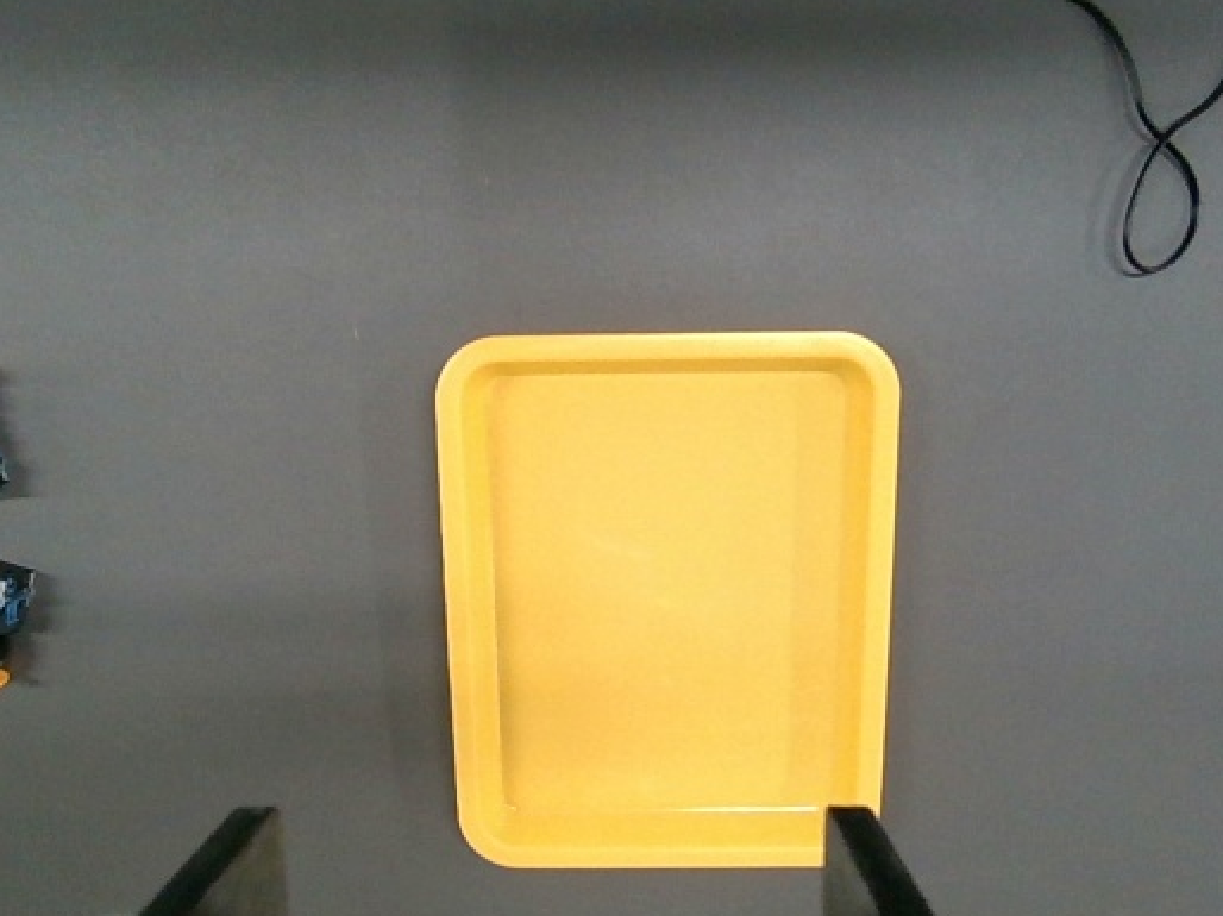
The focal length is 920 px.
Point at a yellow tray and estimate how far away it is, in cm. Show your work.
Pixel: (667, 500)
Edge pixels: (668, 336), (668, 864)
Apparent span = 864 − 336 = 528 px
Actual span ≈ 33.4 cm
Distance = focal length × actual span ÷ apparent span = 920 × 33.4 ÷ 528 = 58.2 cm
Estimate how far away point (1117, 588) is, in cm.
57.2
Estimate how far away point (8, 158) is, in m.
0.54
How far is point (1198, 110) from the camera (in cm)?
51.7
